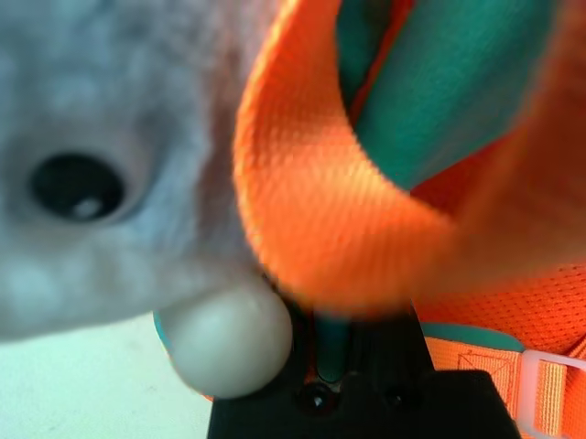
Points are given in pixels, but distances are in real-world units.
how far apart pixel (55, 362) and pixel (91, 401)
~1.3in

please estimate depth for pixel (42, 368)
~7.8in

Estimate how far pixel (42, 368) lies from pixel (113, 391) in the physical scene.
~1.7in

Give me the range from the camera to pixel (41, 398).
~7.5in

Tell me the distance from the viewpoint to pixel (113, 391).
~7.6in

